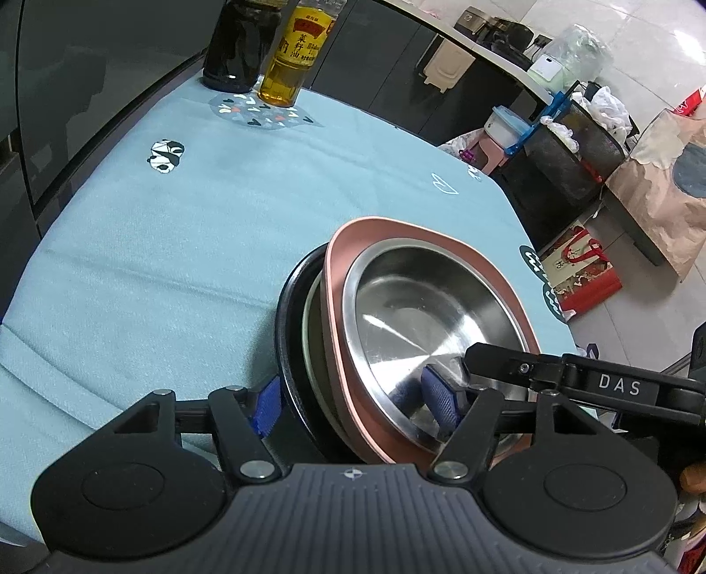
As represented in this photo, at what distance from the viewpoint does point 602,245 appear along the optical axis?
100.1cm

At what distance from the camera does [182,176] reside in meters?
0.243

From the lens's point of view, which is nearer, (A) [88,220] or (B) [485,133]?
(A) [88,220]

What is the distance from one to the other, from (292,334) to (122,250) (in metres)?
0.145

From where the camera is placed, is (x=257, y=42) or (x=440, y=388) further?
(x=257, y=42)

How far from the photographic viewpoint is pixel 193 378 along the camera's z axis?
16.4 centimetres

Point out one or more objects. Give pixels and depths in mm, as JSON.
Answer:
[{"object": "pink squarish plate", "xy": [339, 335], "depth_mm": 133}, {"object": "blue patterned tablecloth", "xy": [176, 247], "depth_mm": 205}, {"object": "stainless steel bowl", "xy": [410, 326], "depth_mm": 188}, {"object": "black bowl", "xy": [287, 326], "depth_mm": 140}, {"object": "pale green plate", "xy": [308, 326], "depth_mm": 144}]

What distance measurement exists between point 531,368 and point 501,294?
0.217 feet

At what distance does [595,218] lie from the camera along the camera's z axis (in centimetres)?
102.4

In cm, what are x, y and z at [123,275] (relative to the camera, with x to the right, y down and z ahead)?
(-14.6, -1.3, 17.4)

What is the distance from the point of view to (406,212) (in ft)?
1.190

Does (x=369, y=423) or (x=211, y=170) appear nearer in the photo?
(x=369, y=423)

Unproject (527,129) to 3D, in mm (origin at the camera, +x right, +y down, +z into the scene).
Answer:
(735, -705, 1126)

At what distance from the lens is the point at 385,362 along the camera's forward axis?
6.62 inches

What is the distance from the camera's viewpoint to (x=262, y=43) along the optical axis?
0.317m

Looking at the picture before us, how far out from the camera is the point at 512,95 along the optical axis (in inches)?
59.13

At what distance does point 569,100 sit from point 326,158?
111.8cm

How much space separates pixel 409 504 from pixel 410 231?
163mm
